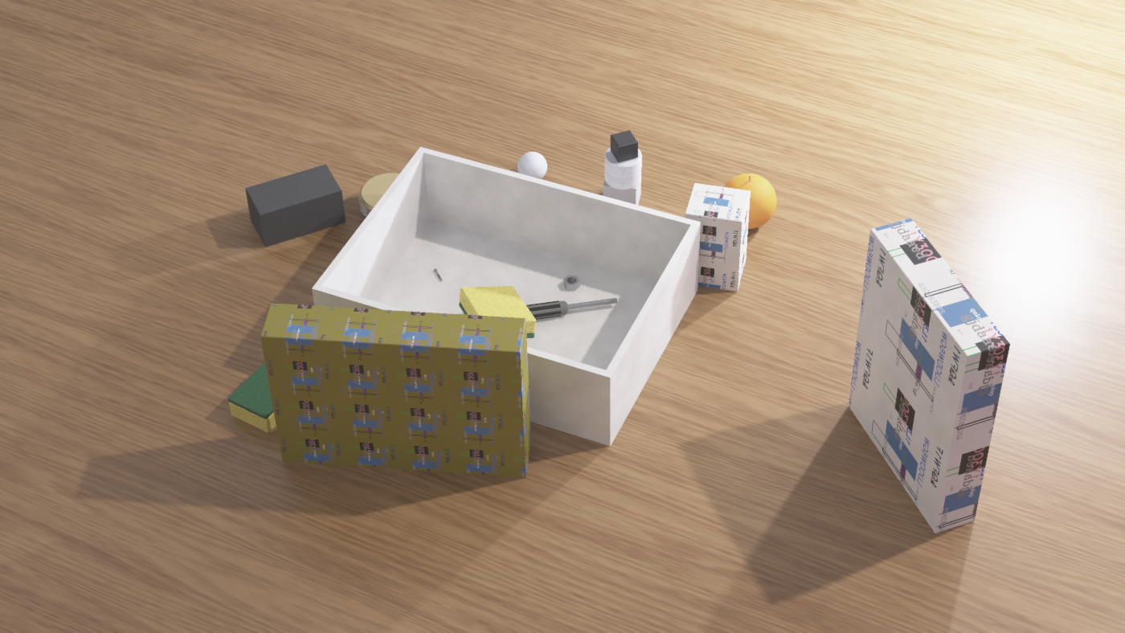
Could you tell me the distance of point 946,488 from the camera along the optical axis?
219.1 centimetres

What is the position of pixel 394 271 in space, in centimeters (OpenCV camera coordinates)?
(-22.5, -6.1, 258.2)

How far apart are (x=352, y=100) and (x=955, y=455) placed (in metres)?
1.131

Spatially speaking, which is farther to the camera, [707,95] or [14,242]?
[707,95]

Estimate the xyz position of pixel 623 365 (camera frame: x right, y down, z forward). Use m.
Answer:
(0.073, 0.058, 2.307)

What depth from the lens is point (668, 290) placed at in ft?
7.899

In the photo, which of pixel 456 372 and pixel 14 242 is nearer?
pixel 456 372

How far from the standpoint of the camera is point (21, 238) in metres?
2.648

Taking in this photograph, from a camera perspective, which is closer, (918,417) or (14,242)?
(918,417)

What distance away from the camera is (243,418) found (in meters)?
2.387

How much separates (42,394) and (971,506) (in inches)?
45.40

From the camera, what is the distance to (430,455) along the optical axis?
2.306 metres

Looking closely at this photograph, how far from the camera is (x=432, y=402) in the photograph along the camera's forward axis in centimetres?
224.1

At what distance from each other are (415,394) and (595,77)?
820 millimetres

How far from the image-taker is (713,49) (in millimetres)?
2932

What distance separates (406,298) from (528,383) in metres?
0.328

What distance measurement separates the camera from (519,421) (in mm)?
2249
